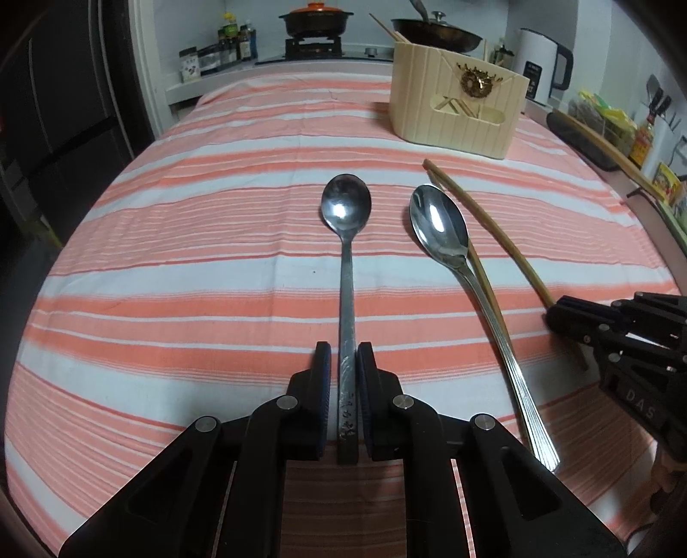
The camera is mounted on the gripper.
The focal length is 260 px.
In camera coordinates, the surface at (341, 451) has a depth of 9.8 centimetres.
Comparing how far the surface at (402, 364) and the surface at (167, 286) are from the camera, the nearer is the surface at (402, 364).
Looking at the surface at (498, 352) and the steel spoon at pixel (345, 206), what sits nearer the lens is the surface at (498, 352).
The range from the camera to the surface at (238, 256) is 16.4 centimetres.
The direct distance between the steel spoon at pixel (345, 206) and the surface at (402, 364) works out to 10.7 centimetres.
